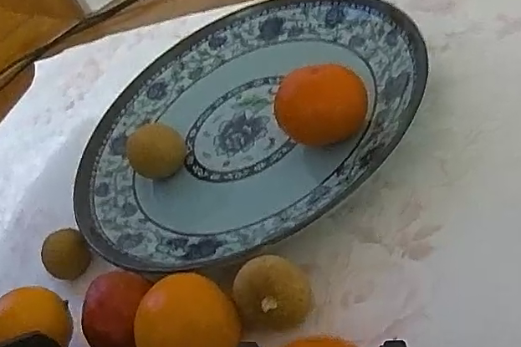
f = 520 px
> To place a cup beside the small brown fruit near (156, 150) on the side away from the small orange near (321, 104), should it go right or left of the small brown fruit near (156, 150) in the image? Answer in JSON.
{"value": "left"}
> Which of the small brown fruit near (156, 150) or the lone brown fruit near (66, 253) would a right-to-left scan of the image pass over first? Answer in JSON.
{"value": "the small brown fruit"}
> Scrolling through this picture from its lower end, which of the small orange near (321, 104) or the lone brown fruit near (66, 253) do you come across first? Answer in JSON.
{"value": "the lone brown fruit"}
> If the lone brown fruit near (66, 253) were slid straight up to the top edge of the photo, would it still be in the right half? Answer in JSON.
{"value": "no"}
